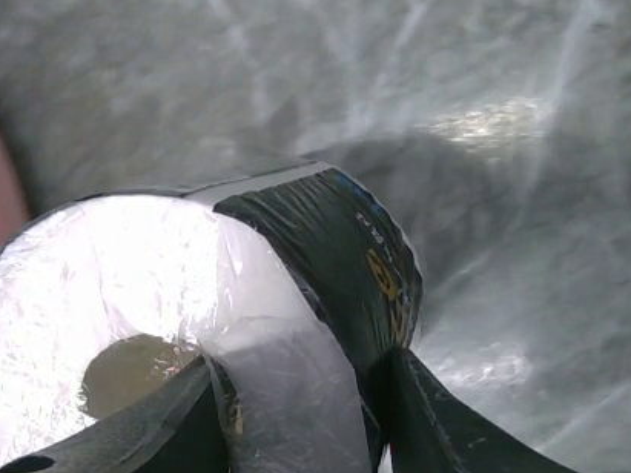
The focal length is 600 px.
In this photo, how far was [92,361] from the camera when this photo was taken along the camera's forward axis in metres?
0.13

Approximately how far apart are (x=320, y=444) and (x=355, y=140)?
0.14 metres

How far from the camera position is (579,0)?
0.632 ft

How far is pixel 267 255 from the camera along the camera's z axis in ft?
0.37

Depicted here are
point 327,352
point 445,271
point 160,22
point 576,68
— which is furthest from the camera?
point 160,22

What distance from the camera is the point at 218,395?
119 millimetres

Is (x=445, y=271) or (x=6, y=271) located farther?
(x=445, y=271)

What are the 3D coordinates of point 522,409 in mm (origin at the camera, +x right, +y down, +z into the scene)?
(80, 67, 224)

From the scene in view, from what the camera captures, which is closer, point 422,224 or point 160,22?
point 422,224

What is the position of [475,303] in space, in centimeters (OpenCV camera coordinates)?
(6.0, 2.5, 22.4)

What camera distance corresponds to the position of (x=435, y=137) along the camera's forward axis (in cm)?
21.9

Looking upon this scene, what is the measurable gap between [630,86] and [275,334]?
0.15 meters

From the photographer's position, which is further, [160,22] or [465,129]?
[160,22]

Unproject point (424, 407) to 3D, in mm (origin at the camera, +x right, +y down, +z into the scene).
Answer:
(18, 29, 98)

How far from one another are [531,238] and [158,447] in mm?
165

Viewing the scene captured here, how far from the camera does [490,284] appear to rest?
8.68 inches

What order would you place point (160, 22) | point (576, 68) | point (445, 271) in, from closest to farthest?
point (576, 68)
point (445, 271)
point (160, 22)

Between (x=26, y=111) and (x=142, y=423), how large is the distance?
0.821ft

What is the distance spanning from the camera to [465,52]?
0.21 metres

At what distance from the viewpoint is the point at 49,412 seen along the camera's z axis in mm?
132

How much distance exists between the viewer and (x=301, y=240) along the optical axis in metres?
0.13

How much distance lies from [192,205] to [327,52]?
13.4cm
